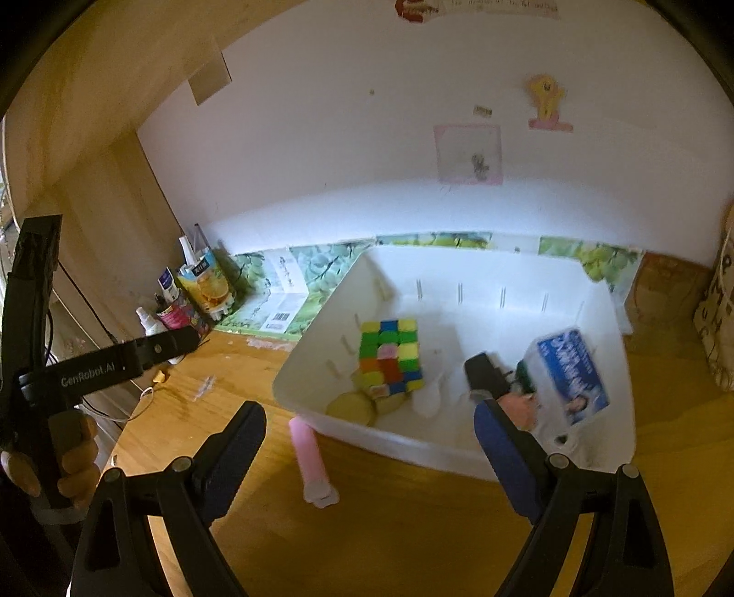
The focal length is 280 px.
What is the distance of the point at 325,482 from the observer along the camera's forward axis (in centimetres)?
23.3

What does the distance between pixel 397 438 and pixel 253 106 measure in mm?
412

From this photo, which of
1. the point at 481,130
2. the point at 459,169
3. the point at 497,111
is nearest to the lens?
the point at 497,111

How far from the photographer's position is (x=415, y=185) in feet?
0.982

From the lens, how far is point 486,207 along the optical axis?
0.945 ft

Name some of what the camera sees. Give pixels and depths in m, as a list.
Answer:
- puzzle cube [390,358]: 0.248 m
- pink tube [310,459]: 0.255 m
- white bin [413,448]: 0.190 m
- blue-and-white box [574,374]: 0.193 m
- wooden tabletop [413,528]: 0.204 m

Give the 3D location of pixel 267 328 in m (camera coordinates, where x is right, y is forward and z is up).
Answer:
(-0.177, 0.457, -0.006)

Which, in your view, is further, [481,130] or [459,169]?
[459,169]

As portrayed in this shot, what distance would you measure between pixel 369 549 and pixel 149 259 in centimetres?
57.9

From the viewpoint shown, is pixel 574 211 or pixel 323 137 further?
pixel 323 137

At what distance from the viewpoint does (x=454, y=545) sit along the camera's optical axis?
18.2cm

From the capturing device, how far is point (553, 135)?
0.195m

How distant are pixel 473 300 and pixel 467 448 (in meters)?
0.202

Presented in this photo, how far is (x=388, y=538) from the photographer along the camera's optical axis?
0.201 meters

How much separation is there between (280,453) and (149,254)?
0.447m

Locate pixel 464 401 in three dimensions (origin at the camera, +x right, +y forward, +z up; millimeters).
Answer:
(98, 281, -81)

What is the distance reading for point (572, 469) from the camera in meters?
0.060

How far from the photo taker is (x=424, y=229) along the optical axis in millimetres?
338
